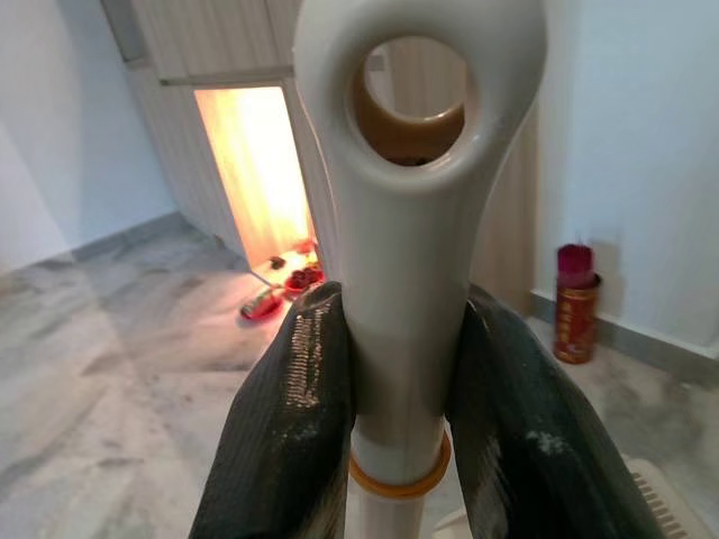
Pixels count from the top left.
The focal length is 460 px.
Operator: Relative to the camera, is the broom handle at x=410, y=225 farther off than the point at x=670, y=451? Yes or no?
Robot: No.
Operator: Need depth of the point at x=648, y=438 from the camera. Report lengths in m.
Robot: 0.901m.
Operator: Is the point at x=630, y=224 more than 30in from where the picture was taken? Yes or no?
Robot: Yes.
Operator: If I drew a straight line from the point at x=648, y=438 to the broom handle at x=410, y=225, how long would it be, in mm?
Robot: 1064mm.
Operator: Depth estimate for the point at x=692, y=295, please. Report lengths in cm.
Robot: 92.7cm.
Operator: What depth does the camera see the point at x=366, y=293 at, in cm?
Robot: 7.0cm.
